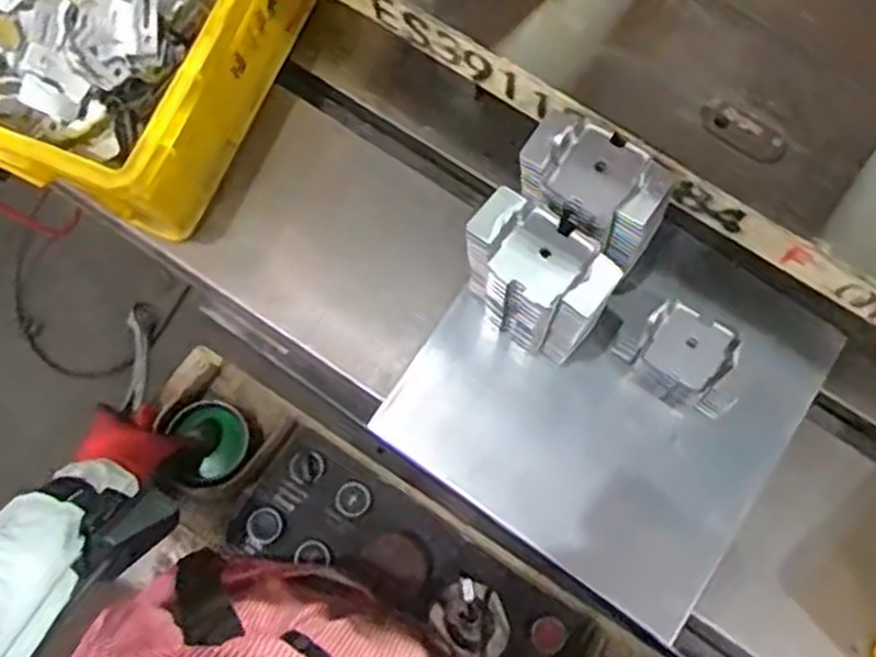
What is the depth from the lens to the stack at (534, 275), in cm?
54.3
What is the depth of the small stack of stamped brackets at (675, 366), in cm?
58.5
